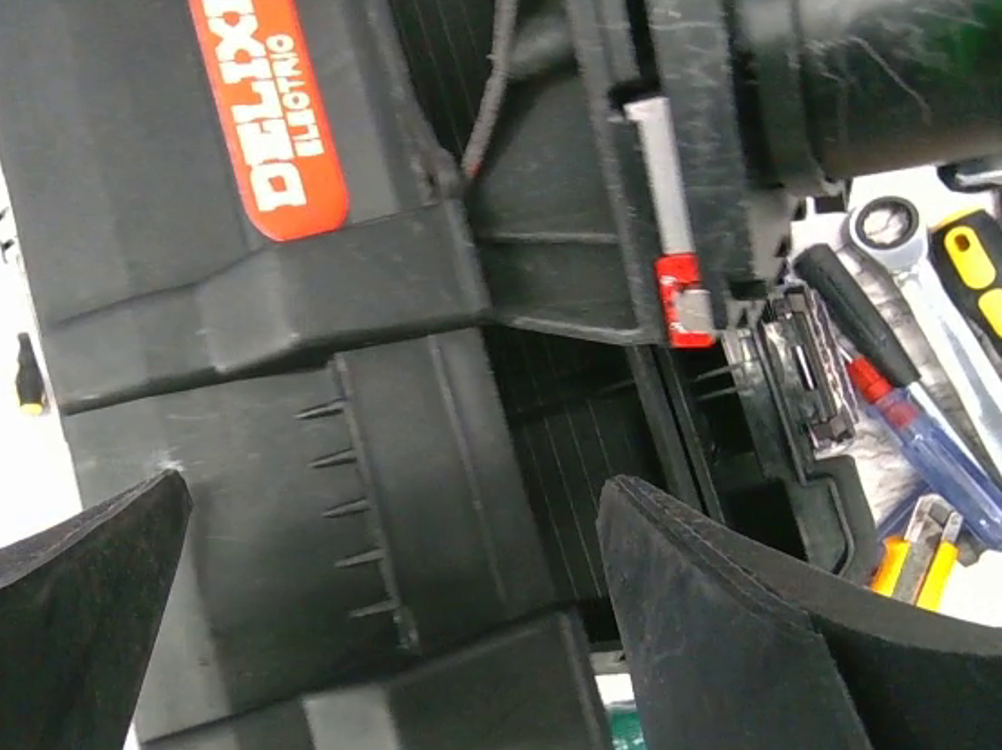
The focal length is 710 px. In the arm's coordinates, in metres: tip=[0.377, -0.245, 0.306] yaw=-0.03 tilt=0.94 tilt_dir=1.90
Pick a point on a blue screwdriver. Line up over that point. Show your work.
Blue screwdriver: at (930, 451)
Spot straight below the gripper: (438, 481)
Error right in the picture ≈ 0.137 m
Error up in the picture ≈ -0.009 m (measured parallel to the ground, though from here the point appears above the landing spot)
Picture right, in the arm's axes = (cos(yaw), sin(yaw)) = (cos(-0.03), sin(-0.03)) = (1.000, -0.030)
Picture up, in the arm's axes = (-sin(yaw), cos(yaw)) = (0.030, 1.000)
Move = error right * picture right + error up * picture up = 0.137 * (1.000, -0.030) + (-0.009) * (0.030, 1.000) = (0.137, -0.013) m
Goal = tip + move = (0.377, -0.245) + (0.137, -0.013) = (0.514, -0.258) m
Length of the move = sqrt(0.137^2 + (-0.013)^2) = 0.138 m
Lined up before the move (within 0.02 m)? 0.138 >= 0.02, so no
